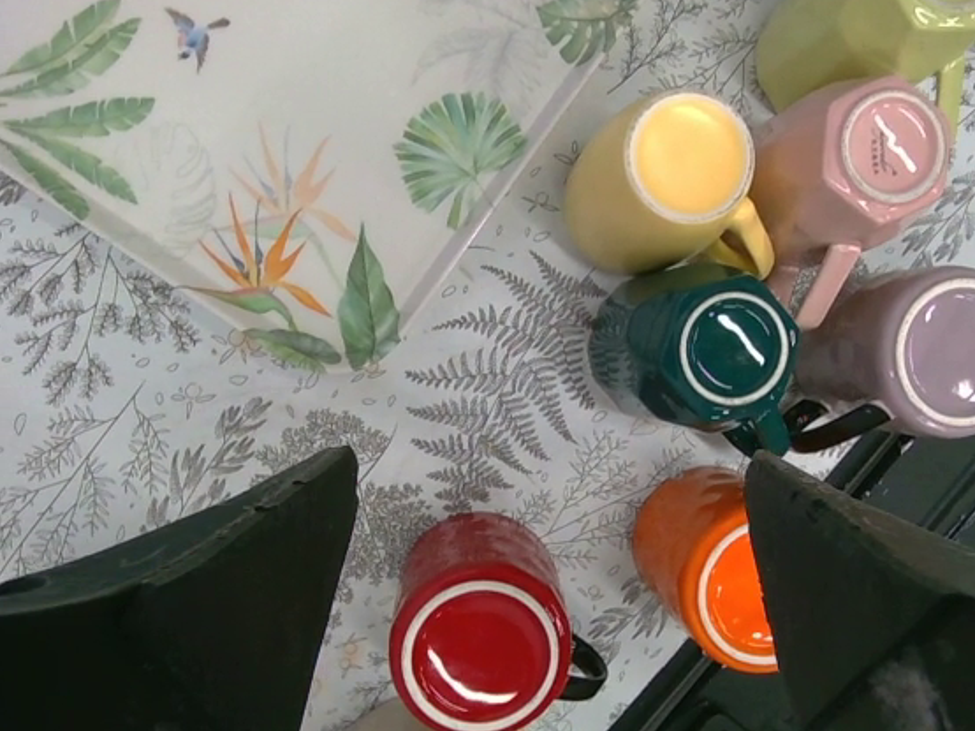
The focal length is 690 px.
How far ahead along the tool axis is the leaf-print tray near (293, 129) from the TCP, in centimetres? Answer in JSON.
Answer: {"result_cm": 24.8}
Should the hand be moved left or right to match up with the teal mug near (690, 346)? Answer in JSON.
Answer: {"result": "right"}
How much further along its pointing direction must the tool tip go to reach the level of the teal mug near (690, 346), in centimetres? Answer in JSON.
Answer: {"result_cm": 10.9}
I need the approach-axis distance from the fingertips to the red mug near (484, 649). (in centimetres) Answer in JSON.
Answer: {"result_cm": 2.3}
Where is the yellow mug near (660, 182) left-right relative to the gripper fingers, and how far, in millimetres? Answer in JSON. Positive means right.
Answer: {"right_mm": 45}
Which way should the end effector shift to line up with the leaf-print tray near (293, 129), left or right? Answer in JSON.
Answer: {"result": "left"}
